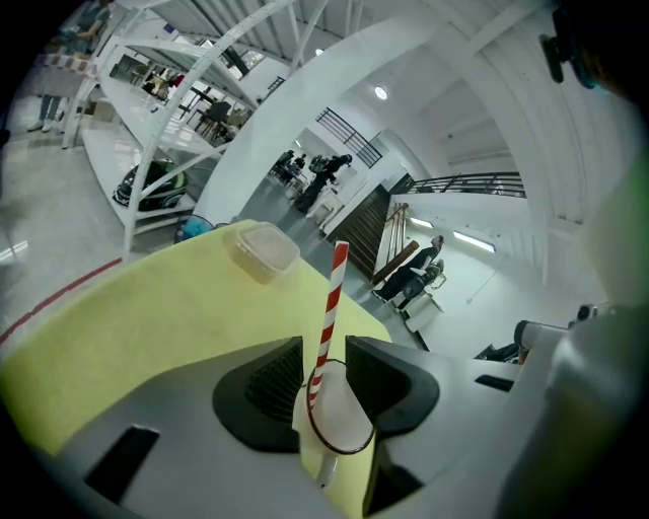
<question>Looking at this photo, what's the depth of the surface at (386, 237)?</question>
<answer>3.99 meters.</answer>
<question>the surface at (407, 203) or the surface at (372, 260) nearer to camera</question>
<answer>The surface at (372, 260).</answer>
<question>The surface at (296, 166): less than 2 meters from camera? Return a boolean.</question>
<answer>False</answer>
